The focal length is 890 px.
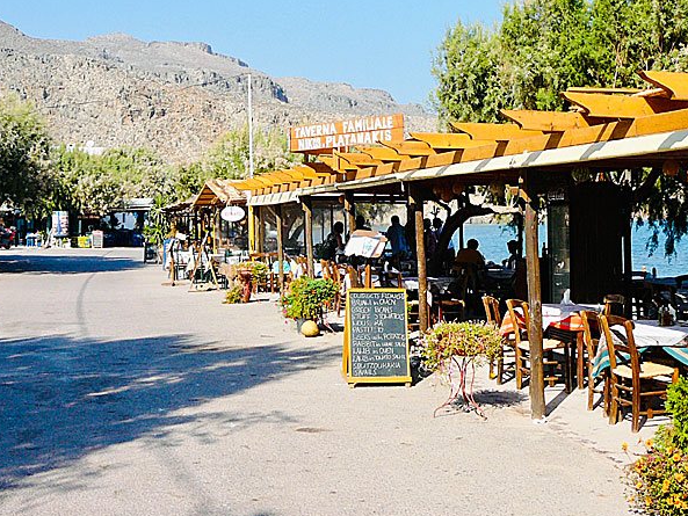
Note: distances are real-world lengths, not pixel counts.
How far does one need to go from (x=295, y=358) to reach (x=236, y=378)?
145 cm

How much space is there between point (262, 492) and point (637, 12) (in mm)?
13713

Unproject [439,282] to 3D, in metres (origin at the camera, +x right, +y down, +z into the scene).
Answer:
(1.56, 0.40, 14.43)

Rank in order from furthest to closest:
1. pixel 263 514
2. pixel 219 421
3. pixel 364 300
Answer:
pixel 364 300, pixel 219 421, pixel 263 514

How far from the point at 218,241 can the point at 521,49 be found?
14657 mm

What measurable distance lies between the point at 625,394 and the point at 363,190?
8.05m

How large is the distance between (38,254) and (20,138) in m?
17.0

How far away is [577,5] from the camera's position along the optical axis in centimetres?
1812

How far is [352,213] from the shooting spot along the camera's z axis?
18642 mm

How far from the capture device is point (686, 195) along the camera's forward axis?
731 inches

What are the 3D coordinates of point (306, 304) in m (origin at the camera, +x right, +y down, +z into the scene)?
(-0.57, 0.71, 13.73)

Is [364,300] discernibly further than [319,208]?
No

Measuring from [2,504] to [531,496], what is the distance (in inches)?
132

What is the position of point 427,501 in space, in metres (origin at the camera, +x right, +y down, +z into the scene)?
(0.53, 1.53, 5.59)

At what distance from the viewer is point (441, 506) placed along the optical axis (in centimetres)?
550

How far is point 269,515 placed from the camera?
17.8ft

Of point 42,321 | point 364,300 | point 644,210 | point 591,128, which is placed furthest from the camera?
point 644,210

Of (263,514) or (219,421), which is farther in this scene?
(219,421)

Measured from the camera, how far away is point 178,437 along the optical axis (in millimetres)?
7408

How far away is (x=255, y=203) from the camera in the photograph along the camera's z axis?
68.7ft

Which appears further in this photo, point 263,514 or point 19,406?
point 19,406

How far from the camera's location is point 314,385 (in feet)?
31.5

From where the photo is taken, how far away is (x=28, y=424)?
795 cm
